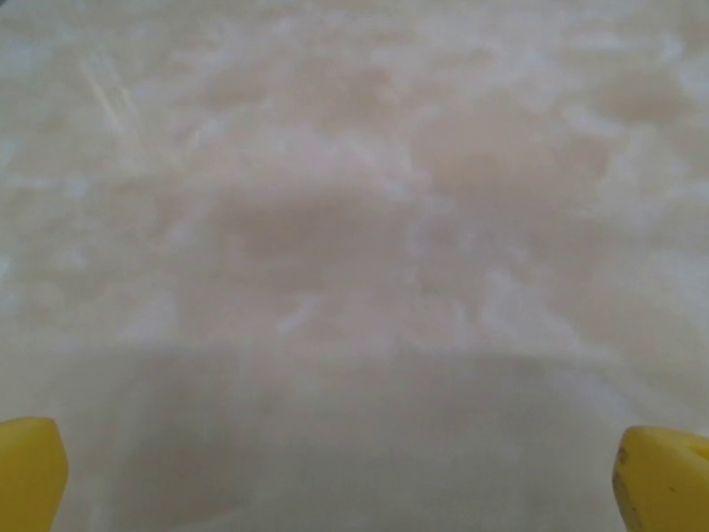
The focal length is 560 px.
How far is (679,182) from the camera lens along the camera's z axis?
19.5 cm

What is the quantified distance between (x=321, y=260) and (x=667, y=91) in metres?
0.16

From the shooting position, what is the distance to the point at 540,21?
263 millimetres

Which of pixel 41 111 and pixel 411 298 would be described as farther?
pixel 41 111

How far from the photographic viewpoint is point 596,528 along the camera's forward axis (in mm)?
134

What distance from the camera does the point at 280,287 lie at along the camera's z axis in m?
0.18

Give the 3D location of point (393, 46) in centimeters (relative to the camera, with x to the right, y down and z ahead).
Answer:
(1.8, -10.5, 26.3)

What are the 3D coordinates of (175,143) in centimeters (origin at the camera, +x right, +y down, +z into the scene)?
(-7.7, -5.2, 23.5)

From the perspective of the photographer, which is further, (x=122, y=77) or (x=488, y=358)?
(x=122, y=77)

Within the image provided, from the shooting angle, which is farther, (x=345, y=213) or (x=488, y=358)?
(x=345, y=213)

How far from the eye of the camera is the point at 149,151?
0.23 metres

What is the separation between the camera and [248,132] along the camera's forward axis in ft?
0.77

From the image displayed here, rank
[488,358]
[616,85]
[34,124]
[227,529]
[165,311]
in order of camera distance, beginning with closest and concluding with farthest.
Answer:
[227,529] → [488,358] → [165,311] → [616,85] → [34,124]

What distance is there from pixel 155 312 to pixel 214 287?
0.83 inches

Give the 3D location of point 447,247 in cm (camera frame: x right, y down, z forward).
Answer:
(3.1, -0.6, 18.8)

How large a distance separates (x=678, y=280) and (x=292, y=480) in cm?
12.8

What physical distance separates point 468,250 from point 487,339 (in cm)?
3.4

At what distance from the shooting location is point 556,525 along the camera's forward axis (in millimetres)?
135

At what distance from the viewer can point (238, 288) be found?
0.611 ft

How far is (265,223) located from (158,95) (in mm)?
105

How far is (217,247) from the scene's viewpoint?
0.20 m

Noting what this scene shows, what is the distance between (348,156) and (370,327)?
0.08 metres

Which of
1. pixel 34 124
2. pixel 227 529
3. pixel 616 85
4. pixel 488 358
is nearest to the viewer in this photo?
pixel 227 529
